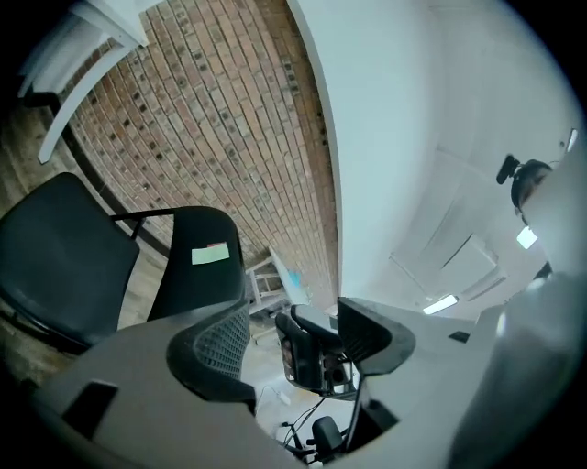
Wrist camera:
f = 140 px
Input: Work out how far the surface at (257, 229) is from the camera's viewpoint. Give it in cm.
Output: 103.4 cm
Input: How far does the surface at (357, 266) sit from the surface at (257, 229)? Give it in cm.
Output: 168.9 cm
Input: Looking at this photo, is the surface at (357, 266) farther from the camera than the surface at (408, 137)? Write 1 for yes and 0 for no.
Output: 1
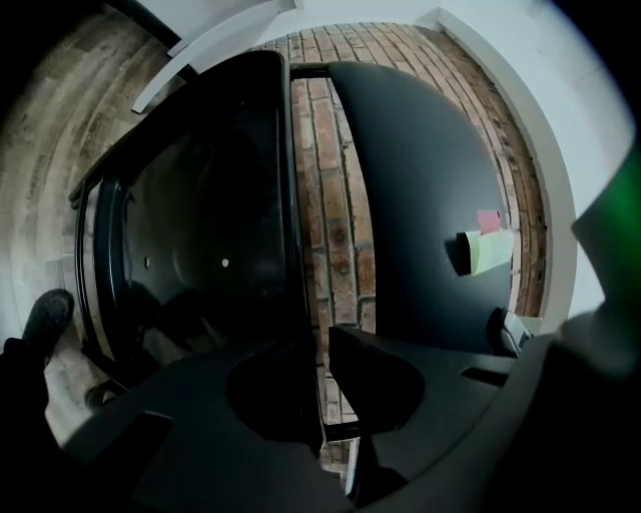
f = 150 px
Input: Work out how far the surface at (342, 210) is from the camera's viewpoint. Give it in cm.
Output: 31.4 cm
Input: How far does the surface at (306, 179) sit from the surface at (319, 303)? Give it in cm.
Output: 28.2 cm
